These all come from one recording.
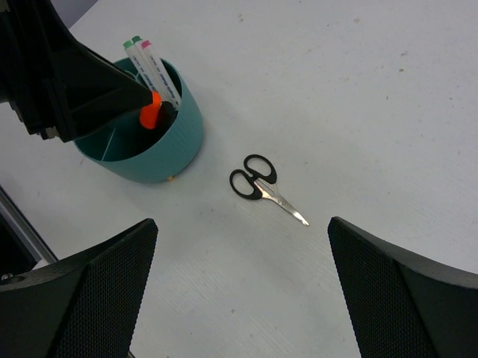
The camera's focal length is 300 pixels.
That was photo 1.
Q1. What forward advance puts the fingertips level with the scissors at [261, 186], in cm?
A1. About 15.4 cm, forward only.

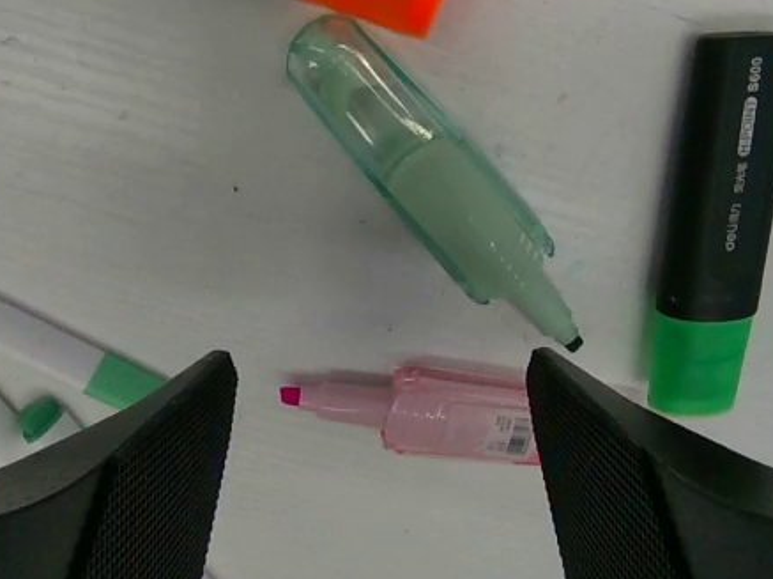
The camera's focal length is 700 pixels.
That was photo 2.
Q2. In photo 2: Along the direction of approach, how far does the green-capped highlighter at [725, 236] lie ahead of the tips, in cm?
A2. Something like 3.7 cm.

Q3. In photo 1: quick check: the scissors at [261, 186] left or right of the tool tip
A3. The answer is right.

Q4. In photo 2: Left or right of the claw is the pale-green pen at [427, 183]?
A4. I'm going with right.

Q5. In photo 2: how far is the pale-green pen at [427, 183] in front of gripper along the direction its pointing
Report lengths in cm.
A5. 4.1 cm.

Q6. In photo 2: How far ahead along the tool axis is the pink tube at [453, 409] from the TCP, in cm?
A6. Around 1.4 cm to go.

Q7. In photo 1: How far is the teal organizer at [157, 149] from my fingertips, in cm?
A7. Close to 20.4 cm.

